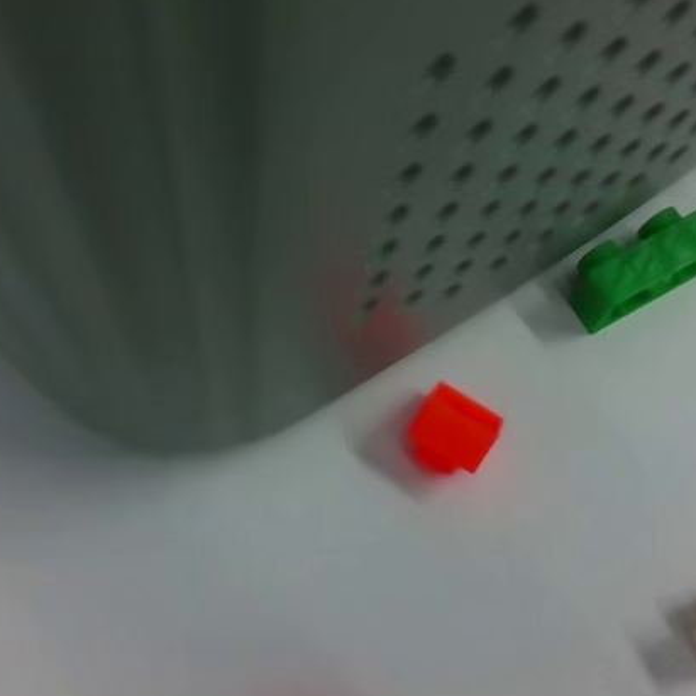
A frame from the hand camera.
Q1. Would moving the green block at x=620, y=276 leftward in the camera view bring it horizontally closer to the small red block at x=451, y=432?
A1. yes

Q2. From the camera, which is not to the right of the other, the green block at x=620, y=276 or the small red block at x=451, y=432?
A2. the small red block

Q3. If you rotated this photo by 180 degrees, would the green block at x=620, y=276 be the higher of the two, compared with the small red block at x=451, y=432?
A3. no

